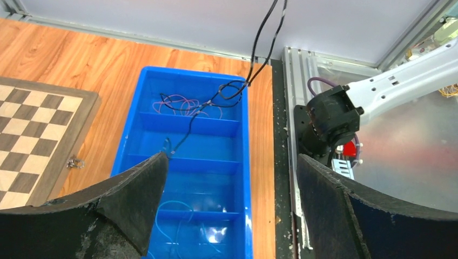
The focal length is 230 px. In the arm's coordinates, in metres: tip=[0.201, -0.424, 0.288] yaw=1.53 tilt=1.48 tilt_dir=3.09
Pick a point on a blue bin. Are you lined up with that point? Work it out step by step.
Blue bin: pixel (206, 233)
Going straight down, the gripper lands at: (212, 235)
Offset right in the picture: about -0.010 m
Offset up in the picture: about 0.002 m
Picture right, in the arm's axes = (cos(yaw), sin(yaw)) = (cos(1.53), sin(1.53)) = (0.041, 0.999)
Picture up, in the arm's axes = (-sin(yaw), cos(yaw)) = (-0.999, 0.041)
Move = offset right * picture right + offset up * picture up = -0.010 * (0.041, 0.999) + 0.002 * (-0.999, 0.041) = (-0.002, -0.010) m
Goal = tip + move = (0.201, -0.424) + (-0.002, -0.010) = (0.199, -0.434) m
Distance to move = sqrt((-0.002)^2 + (-0.010)^2) = 0.010 m
Lined up (within 0.02 m)? 0.010 < 0.02, so yes
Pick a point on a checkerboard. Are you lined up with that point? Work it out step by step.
Checkerboard: pixel (37, 111)
Going straight down, the gripper lands at: (212, 235)
Offset right in the picture: about -0.327 m
Offset up in the picture: about 0.190 m
Picture right, in the arm's axes = (cos(yaw), sin(yaw)) = (cos(1.53), sin(1.53)) = (0.041, 0.999)
Picture up, in the arm's axes = (-sin(yaw), cos(yaw)) = (-0.999, 0.041)
Move = offset right * picture right + offset up * picture up = -0.327 * (0.041, 0.999) + 0.190 * (-0.999, 0.041) = (-0.203, -0.319) m
Goal = tip + move = (0.201, -0.424) + (-0.203, -0.319) = (-0.002, -0.743) m
Distance to move = sqrt((-0.203)^2 + (-0.319)^2) = 0.378 m
Lined up (within 0.02 m)? 0.378 >= 0.02, so no
